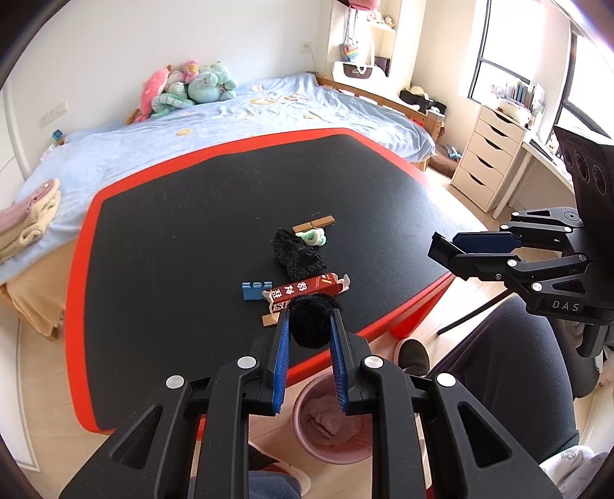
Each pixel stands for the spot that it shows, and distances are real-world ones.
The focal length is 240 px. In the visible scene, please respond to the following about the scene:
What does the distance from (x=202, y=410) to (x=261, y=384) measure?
2.4cm

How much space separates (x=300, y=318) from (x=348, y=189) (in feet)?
1.08

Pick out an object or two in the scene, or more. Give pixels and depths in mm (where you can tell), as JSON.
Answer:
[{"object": "pink wastebasket", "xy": [330, 422], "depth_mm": 513}, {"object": "greenish-white wad", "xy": [316, 236], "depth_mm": 293}, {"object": "red carton", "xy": [307, 288]}, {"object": "black fuzzy ball", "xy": [312, 321], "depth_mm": 114}, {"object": "blue block", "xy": [256, 291], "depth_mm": 244}, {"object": "slipper", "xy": [413, 355], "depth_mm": 619}]

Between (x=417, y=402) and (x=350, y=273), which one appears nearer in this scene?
(x=417, y=402)

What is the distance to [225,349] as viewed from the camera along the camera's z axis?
21.2cm

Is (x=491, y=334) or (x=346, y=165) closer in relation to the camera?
(x=491, y=334)

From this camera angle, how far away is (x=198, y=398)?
6.3cm

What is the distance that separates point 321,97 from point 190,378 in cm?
145.3

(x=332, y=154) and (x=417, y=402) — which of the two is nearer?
(x=417, y=402)

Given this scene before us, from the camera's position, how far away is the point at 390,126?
0.84m

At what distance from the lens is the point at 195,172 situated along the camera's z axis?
412 millimetres

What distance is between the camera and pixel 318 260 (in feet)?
0.84

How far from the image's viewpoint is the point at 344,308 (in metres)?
0.25

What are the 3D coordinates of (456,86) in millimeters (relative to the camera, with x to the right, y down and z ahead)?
(1324, -1577, 1389)

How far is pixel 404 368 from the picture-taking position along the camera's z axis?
60.0 centimetres

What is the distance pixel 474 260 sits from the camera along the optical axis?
0.443 ft

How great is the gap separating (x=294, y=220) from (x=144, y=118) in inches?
51.16

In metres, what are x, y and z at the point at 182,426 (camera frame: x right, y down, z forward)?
(-0.039, 0.050, 0.050)
